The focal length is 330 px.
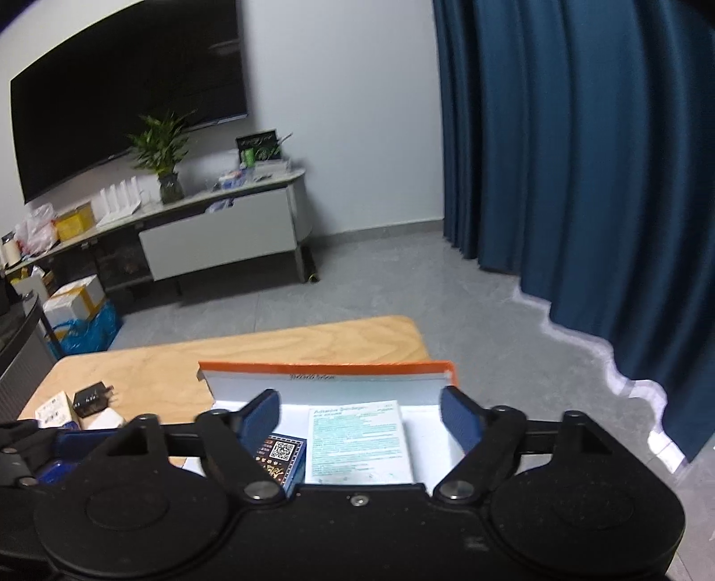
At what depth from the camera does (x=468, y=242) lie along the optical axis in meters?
1.402

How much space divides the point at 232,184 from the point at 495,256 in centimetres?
109.4

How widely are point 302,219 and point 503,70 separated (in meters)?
0.975

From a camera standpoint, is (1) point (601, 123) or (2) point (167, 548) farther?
(1) point (601, 123)

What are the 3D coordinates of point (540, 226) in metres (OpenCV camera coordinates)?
(0.604, -0.298, 0.973)

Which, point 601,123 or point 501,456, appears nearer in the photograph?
point 501,456

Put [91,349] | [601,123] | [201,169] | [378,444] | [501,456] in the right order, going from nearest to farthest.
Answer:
1. [501,456]
2. [378,444]
3. [601,123]
4. [91,349]
5. [201,169]

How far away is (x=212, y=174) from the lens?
136.4cm

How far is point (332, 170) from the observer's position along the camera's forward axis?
1.474 metres

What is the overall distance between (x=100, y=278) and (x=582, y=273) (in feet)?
5.999

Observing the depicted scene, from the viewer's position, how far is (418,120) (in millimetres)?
1373

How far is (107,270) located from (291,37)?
1.330 m

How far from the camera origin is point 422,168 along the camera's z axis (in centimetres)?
152.0

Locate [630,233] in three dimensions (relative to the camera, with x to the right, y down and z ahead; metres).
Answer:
(0.686, -0.208, 0.617)

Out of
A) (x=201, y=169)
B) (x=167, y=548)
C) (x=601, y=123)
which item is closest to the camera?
(x=167, y=548)

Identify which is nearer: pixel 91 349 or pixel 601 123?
pixel 601 123

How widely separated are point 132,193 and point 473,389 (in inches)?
64.58

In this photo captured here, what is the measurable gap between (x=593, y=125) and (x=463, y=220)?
810 mm

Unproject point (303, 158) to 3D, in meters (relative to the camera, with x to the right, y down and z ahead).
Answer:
(-0.268, -0.731, 1.416)

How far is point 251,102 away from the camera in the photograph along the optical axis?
4.001ft

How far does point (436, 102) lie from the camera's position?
4.350ft

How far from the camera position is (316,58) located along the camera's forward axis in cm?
115.0

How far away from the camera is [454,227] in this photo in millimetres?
1512
